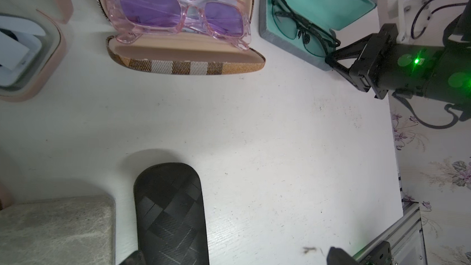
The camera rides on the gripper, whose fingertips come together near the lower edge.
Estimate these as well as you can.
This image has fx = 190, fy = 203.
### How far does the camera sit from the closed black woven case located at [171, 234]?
Approximately 16.7cm

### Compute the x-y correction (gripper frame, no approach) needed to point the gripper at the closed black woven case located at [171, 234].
6.1cm left, 4.9cm down

